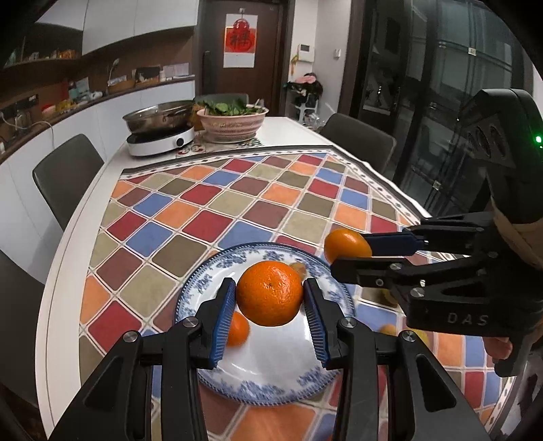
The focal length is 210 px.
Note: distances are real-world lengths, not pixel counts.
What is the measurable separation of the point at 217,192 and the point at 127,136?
1626 mm

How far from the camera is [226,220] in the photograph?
36.4 centimetres

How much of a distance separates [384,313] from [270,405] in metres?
0.192

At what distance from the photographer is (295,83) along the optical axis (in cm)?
173.9

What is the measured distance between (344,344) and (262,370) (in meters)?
0.160

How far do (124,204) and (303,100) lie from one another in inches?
78.42

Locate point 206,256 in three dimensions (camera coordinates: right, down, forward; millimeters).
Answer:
(-94, 39, 301)

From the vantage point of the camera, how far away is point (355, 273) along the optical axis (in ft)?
0.398

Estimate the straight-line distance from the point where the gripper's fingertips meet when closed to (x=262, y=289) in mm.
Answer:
24

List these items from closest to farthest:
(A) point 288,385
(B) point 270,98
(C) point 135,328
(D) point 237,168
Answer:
1. (A) point 288,385
2. (C) point 135,328
3. (D) point 237,168
4. (B) point 270,98

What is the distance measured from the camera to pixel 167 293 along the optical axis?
0.815ft

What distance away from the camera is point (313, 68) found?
173.4cm

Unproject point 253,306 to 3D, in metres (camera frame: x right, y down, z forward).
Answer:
(-0.008, 0.040, 0.104)

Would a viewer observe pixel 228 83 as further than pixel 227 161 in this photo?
Yes

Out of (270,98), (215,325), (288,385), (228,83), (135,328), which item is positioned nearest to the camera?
(215,325)

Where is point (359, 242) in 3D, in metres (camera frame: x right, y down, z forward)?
(0.062, 0.008, 0.133)

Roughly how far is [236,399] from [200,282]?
153 millimetres

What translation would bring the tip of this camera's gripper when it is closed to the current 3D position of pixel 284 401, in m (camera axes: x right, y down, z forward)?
(0.016, 0.132, 0.023)

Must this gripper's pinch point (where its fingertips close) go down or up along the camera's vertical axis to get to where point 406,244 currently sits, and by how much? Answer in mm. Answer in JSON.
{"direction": "up", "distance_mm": 25}

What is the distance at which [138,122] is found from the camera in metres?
0.498

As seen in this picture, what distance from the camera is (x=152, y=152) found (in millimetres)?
543

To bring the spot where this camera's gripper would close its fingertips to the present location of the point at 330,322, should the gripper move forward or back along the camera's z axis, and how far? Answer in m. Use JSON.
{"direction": "back", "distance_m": 0.050}

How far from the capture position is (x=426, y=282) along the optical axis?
0.265 ft

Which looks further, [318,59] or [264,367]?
[318,59]

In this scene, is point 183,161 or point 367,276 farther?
point 183,161

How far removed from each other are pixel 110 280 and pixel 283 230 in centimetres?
30.0

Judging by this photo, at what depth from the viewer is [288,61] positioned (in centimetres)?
165.2
